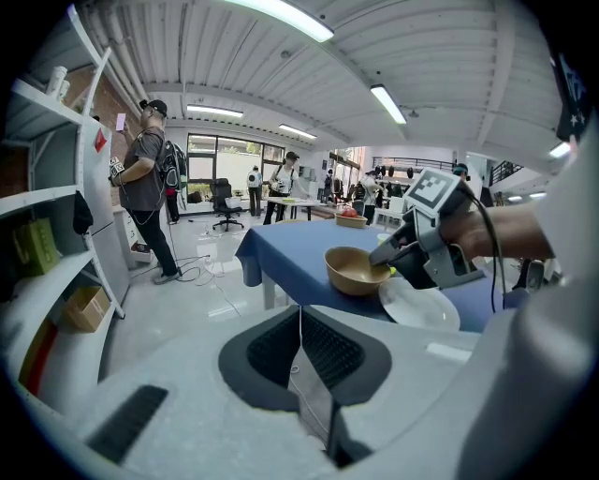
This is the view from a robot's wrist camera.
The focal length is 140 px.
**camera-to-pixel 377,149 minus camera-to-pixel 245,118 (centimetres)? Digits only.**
152

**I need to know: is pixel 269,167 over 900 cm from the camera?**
No.

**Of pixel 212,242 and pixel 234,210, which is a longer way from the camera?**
pixel 234,210

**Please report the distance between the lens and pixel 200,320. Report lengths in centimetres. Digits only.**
86

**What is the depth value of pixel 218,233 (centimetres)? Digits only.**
251

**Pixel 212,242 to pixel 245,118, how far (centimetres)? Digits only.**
364

